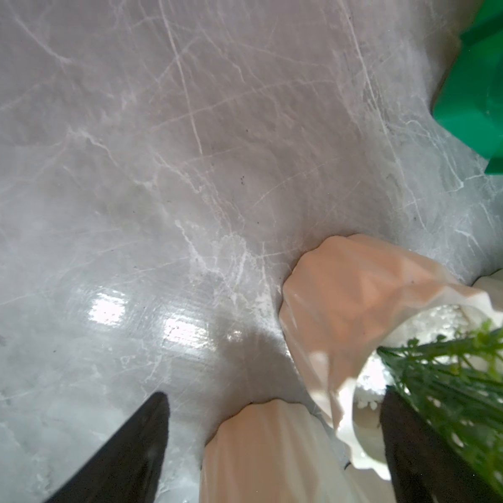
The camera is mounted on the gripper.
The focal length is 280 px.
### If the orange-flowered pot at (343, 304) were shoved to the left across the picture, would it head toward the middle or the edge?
The middle

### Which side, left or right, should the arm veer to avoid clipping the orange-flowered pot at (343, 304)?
Left

